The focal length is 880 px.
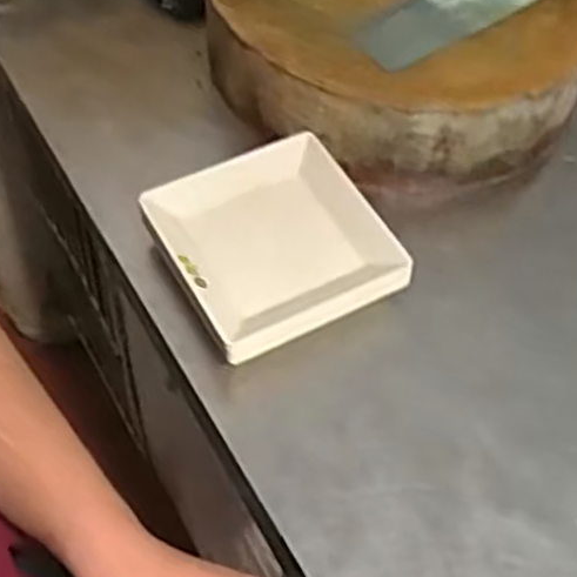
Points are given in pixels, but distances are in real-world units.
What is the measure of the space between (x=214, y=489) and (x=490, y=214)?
52.5 cm

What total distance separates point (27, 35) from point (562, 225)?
2.122ft

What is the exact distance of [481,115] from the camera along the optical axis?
33.04 inches

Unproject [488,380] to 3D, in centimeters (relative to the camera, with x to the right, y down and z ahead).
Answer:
(18.3, 8.4, 80.3)

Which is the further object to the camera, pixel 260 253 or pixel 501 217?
pixel 501 217

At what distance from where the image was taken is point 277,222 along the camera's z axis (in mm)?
843

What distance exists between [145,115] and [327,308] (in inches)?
13.63

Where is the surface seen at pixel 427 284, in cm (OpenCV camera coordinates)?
(13.6, -0.3, 86.6)

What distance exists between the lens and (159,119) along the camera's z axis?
3.206ft

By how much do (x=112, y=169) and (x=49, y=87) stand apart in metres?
0.16

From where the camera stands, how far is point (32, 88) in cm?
101.1

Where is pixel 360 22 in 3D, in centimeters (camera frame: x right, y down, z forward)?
(7.5, -27.6, 93.6)

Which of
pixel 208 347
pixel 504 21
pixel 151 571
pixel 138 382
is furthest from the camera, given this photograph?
pixel 138 382

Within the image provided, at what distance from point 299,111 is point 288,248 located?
149 millimetres

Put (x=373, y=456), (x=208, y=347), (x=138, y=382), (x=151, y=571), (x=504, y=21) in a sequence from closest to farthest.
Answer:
(x=151, y=571) < (x=373, y=456) < (x=208, y=347) < (x=504, y=21) < (x=138, y=382)

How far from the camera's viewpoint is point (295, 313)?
769mm

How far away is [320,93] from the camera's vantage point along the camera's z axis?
849 mm

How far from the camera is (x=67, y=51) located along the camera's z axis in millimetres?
1038

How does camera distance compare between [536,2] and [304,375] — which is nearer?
[304,375]

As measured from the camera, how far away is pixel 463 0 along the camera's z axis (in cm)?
93.8

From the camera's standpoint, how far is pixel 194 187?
0.86 m

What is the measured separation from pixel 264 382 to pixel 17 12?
57.8 cm
